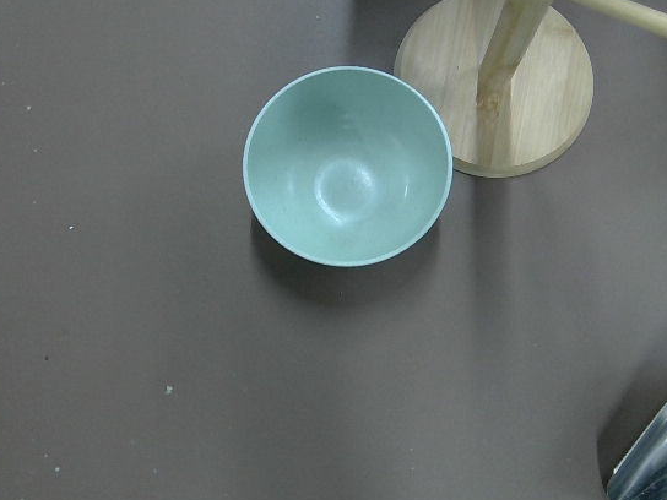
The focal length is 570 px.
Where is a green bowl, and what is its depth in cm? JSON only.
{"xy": [346, 164], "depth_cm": 41.4}
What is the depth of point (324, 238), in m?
0.387
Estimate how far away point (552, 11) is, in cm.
43.7
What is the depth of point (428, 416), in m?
0.386
